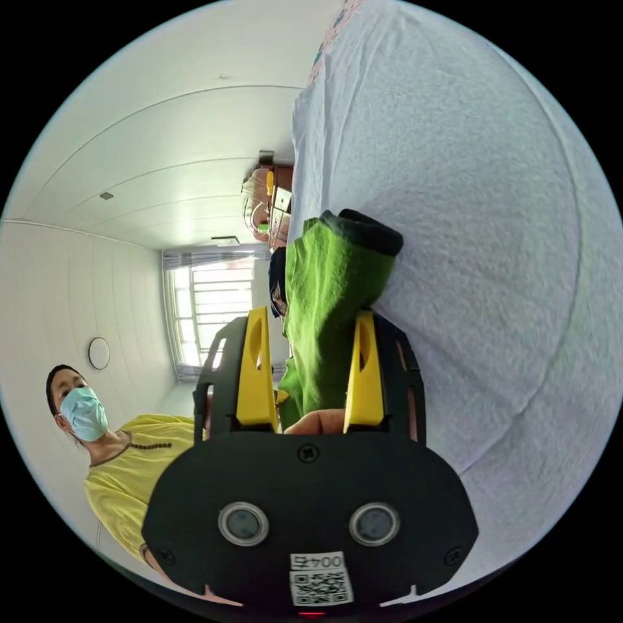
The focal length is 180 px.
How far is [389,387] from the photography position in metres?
0.069

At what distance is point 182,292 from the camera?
3.504 meters

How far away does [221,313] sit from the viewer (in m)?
3.868

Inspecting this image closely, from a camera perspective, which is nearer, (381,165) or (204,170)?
(381,165)

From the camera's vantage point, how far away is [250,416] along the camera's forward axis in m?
0.060

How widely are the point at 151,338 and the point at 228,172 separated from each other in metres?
3.609

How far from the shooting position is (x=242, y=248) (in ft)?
11.393

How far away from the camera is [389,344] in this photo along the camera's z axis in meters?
0.086

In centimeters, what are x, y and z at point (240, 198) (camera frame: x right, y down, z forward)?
(-72.7, -119.8, 155.3)

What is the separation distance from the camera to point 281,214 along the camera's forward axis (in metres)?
1.538

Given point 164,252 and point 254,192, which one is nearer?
point 254,192

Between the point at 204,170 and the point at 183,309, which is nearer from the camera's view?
the point at 204,170

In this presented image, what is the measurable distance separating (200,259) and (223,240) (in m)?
0.810

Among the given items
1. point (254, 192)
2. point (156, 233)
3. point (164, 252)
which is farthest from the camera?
point (164, 252)

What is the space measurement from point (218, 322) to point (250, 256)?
66.63 inches

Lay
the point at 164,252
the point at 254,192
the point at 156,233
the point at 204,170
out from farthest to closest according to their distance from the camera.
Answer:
the point at 164,252 > the point at 156,233 > the point at 254,192 > the point at 204,170

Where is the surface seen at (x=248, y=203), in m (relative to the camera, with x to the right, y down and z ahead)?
(-0.663, -1.174, 1.632)

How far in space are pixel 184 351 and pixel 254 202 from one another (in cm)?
402.5

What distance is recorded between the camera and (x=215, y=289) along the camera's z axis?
12.101 ft

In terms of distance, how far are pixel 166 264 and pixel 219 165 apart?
334.3cm

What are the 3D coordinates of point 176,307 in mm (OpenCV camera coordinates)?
(-3158, -177, 3566)

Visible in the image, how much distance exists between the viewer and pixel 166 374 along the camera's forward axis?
324.2cm

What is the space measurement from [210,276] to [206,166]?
9.960 ft
